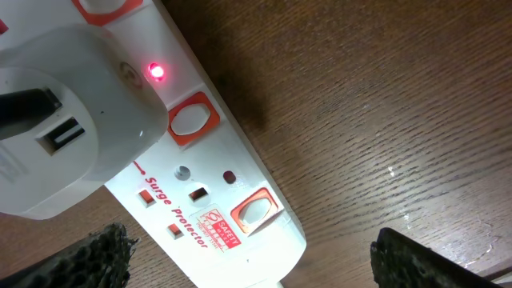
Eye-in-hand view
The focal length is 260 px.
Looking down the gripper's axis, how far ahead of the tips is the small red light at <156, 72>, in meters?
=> About 0.034 m along the axis.
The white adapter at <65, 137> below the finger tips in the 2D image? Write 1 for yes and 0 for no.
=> 0.
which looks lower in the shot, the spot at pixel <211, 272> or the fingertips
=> In the shot, the spot at pixel <211, 272> appears lower than the fingertips.
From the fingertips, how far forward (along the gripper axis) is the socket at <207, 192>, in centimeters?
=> 2.9 cm or so.
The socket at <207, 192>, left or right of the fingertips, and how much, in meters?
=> My estimate is 0.021 m to the left.
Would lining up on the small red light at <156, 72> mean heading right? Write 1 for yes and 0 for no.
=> 0
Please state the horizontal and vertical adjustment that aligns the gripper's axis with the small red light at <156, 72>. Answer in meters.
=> The gripper should go 0.039 m to the left and 0.054 m up.
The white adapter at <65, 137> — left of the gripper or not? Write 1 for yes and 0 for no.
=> 1
